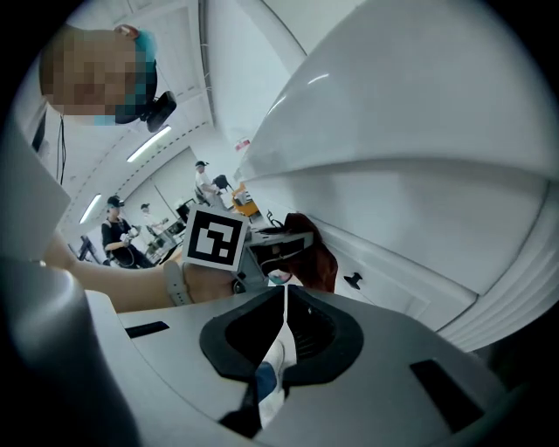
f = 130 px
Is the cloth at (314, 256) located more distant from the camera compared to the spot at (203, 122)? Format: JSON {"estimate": false}
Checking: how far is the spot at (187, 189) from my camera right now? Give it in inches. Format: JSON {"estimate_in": 148.5}
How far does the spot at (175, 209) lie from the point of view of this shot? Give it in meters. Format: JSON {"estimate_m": 3.724}
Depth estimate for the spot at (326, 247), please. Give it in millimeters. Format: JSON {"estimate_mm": 217}
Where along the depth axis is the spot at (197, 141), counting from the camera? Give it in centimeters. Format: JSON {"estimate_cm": 342.9}
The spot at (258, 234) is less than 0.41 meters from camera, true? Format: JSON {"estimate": true}
